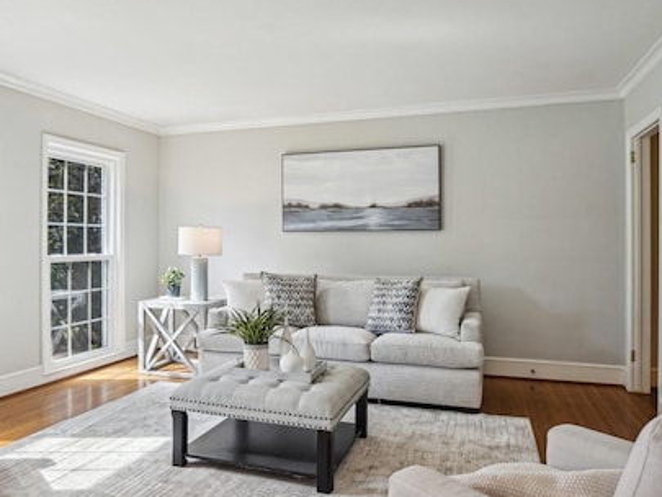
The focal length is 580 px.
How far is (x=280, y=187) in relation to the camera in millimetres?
5740

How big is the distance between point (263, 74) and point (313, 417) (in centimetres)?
260

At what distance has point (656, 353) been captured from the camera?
5.25 meters

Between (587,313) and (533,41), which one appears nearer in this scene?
(533,41)

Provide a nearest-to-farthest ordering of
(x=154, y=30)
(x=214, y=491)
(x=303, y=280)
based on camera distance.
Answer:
(x=214, y=491) → (x=154, y=30) → (x=303, y=280)

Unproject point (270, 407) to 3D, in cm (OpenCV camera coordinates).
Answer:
(-30, 78, 280)

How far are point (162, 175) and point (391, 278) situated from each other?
2.78 meters

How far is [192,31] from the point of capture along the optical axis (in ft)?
10.9

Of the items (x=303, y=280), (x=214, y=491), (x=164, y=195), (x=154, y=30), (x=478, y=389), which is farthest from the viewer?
(x=164, y=195)

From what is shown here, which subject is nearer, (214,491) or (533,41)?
(214,491)

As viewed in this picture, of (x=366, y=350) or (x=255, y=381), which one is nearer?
(x=255, y=381)

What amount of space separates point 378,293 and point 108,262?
8.61ft

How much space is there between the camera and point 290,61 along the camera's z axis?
395 centimetres

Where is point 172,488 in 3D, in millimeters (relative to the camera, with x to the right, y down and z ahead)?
(-759, 1143, 2675)

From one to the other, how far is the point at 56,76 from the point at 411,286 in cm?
318

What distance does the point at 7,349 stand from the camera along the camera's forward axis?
4113 mm

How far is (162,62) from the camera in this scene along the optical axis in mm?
3874

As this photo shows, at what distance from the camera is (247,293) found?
16.6 ft

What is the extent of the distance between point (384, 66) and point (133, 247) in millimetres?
3094

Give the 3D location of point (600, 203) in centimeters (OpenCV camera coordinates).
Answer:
(219, -37, 504)

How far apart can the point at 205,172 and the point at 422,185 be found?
2.25 metres

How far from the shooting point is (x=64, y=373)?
4.70 metres

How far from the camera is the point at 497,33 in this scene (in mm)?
3575
